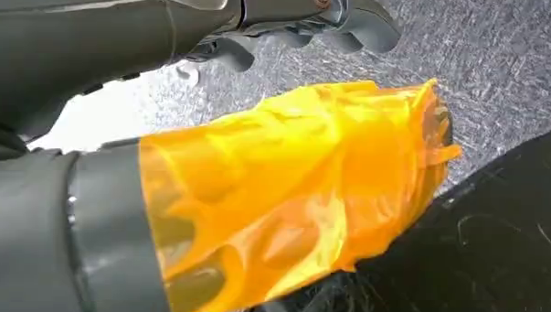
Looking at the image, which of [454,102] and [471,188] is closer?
[471,188]

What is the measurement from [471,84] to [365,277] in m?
0.554

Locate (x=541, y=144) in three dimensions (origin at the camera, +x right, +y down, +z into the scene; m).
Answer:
(0.112, -0.005, 0.156)

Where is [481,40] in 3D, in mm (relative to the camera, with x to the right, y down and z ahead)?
(309, -173, 560)

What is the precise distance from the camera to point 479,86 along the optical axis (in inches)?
22.03

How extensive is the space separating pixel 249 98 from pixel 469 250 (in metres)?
0.861

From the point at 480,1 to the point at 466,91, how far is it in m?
0.138

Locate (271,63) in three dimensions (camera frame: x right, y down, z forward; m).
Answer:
(-0.007, -0.212, 0.896)

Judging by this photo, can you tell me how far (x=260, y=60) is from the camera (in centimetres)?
92.2

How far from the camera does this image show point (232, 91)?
0.993m

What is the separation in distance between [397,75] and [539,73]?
217mm

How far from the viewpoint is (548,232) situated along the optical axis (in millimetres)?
115

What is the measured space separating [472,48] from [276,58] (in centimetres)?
43.6

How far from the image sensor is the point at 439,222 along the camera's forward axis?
118 millimetres

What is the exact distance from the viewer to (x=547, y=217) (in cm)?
12.0

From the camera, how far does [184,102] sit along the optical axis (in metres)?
1.154

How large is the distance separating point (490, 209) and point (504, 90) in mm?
499

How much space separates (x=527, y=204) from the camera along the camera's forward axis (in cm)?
12.5

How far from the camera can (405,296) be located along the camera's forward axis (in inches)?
3.98
